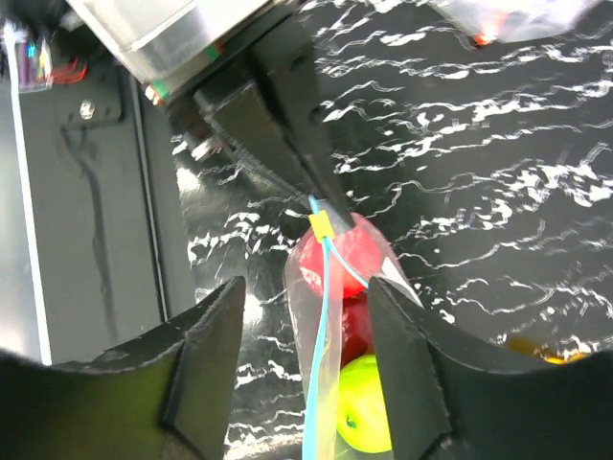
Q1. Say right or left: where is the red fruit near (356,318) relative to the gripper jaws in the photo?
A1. right

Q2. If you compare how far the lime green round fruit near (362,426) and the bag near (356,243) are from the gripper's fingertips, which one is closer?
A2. the bag

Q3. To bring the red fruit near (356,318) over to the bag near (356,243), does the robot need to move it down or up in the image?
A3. up

